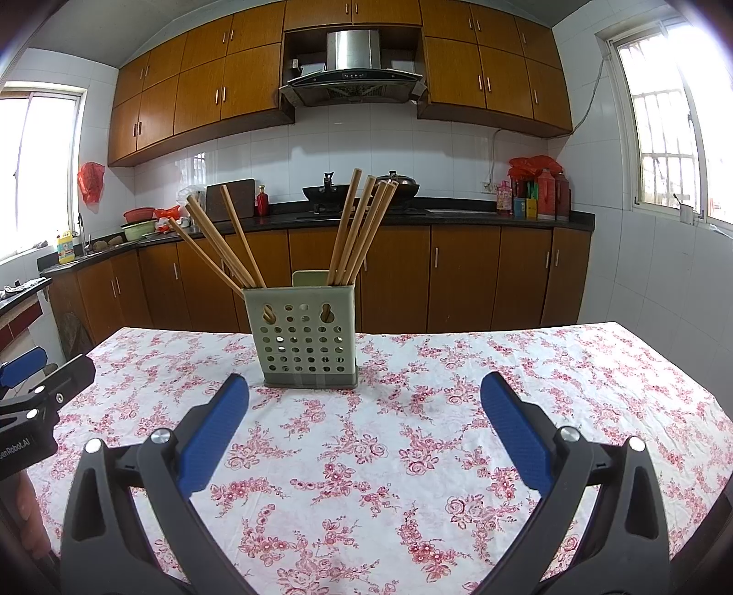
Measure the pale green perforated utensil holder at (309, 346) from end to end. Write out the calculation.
Real size ~ 15.5 cm
Edges: (297, 271), (302, 387)
Size in the image = sqrt((302 - 297)**2 + (387 - 271)**2) = 116 px
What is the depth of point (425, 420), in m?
0.298
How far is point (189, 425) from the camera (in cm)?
7.0
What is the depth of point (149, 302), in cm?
156.0
